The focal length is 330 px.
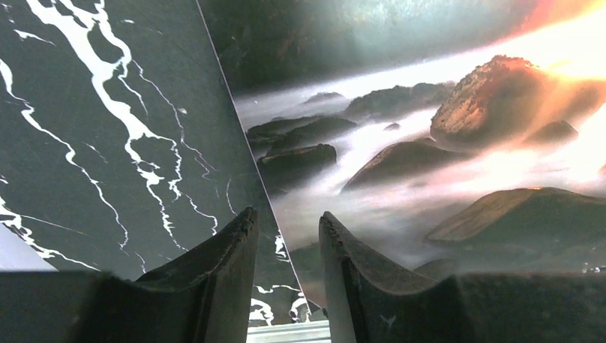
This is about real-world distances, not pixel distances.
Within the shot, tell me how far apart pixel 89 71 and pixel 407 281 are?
0.431 ft

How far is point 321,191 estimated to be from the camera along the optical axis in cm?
17.1

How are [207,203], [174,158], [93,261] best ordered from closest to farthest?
[174,158]
[207,203]
[93,261]

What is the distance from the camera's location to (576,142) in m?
0.161

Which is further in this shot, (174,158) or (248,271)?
(174,158)

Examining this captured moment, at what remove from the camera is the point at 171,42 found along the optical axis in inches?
4.57

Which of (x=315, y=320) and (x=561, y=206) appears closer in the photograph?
(x=561, y=206)

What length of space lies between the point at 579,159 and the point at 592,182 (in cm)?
2.5

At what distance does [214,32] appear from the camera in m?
0.114

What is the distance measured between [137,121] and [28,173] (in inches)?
2.66

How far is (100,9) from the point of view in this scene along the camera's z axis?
10.7 cm

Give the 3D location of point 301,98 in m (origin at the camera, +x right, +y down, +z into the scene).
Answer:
(-0.001, -0.030, 0.135)

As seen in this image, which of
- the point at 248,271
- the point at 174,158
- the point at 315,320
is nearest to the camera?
the point at 248,271

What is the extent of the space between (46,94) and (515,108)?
197 millimetres

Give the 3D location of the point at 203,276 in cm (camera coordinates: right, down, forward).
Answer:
(-2.2, 2.4, 7.2)

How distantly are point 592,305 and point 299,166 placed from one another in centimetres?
13.1

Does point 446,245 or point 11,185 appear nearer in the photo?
point 11,185

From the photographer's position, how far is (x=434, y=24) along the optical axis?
118mm

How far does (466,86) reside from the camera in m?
0.136

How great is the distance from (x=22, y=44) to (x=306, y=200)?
13.5cm

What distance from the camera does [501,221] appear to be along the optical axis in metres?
0.199

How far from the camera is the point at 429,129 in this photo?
0.149 metres

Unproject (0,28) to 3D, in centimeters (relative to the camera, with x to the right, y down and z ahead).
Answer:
(-10.5, -5.0, 10.8)
